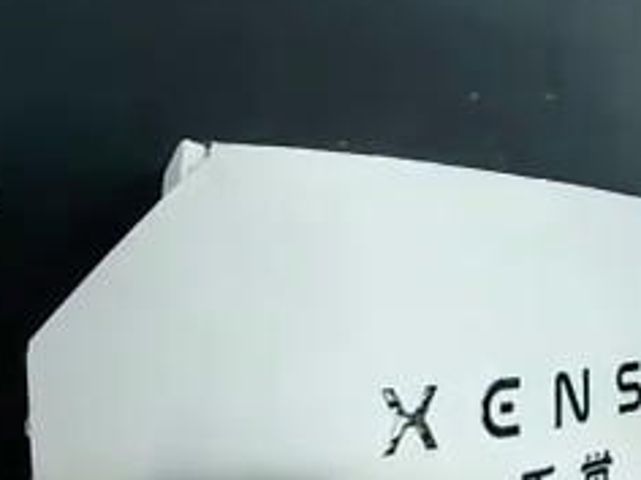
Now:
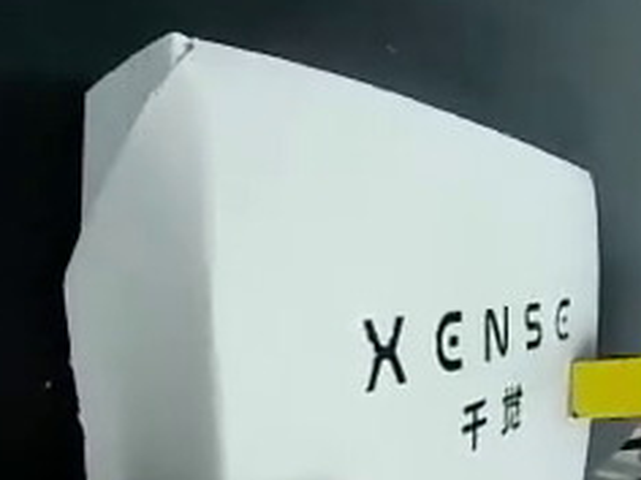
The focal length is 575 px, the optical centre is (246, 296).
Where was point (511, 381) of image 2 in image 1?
[595, 447]
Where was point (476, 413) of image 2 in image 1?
out of view
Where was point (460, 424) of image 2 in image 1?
out of view
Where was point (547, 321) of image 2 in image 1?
out of view
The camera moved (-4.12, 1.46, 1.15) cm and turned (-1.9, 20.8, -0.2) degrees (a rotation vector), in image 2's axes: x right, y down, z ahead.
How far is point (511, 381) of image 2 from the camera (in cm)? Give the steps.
Match in image 1: (595, 447)
Lens distortion: too large to triangulate
Depth: about 16.6 cm
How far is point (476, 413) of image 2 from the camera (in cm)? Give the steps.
Match in image 1: out of view, so can't triangulate
Depth: about 15.0 cm
